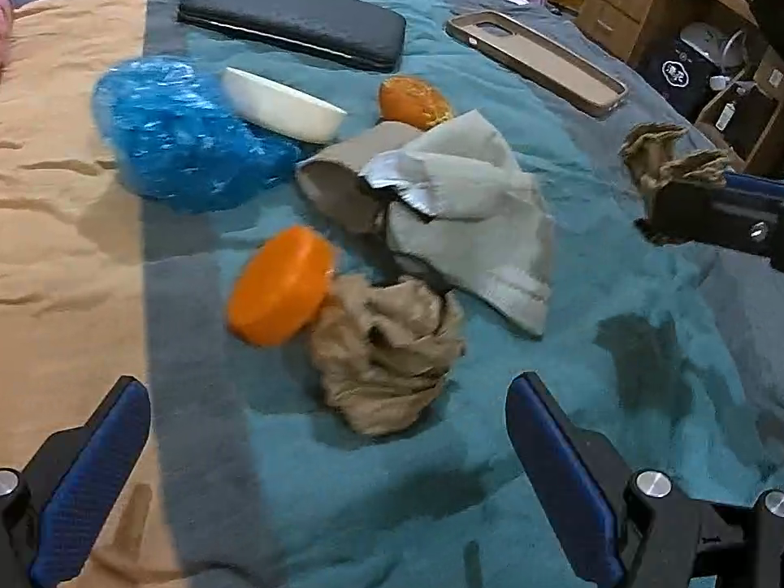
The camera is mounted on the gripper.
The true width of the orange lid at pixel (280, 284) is 4.0 cm.
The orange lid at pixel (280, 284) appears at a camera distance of 14.4 cm.
